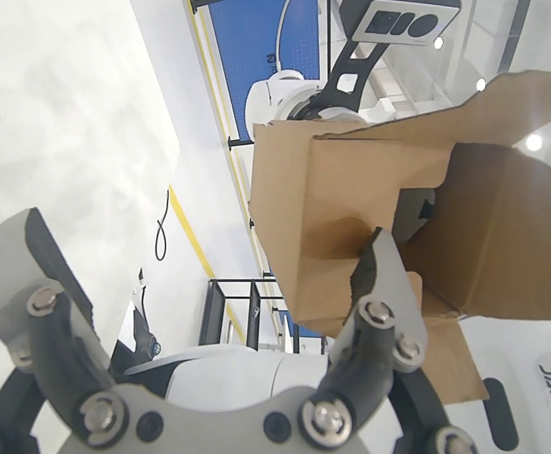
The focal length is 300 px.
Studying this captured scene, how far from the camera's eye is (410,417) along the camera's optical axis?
79 mm

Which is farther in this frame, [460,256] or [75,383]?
[460,256]

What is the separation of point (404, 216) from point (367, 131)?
75 millimetres

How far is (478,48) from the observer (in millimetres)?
4313

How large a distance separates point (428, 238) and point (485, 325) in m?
0.321

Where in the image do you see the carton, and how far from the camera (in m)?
(337, 193), 0.121 m

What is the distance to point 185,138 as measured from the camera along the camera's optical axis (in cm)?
225.0

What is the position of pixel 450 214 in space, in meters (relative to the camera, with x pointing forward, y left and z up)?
(0.155, -0.082, 0.006)

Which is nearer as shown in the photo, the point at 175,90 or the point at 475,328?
the point at 475,328

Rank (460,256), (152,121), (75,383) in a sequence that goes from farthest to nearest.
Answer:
(152,121) > (460,256) > (75,383)

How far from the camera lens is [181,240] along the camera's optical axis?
81.35 inches

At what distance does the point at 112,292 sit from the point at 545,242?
41.9 centimetres

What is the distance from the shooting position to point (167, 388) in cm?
50.9

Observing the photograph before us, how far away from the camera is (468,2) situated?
13.397 ft

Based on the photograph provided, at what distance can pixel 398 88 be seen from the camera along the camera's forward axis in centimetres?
546.3

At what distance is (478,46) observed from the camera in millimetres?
4301

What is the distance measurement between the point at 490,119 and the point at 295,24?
3.020 meters

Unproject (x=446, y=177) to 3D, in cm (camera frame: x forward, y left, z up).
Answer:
(15.5, -8.0, 2.4)
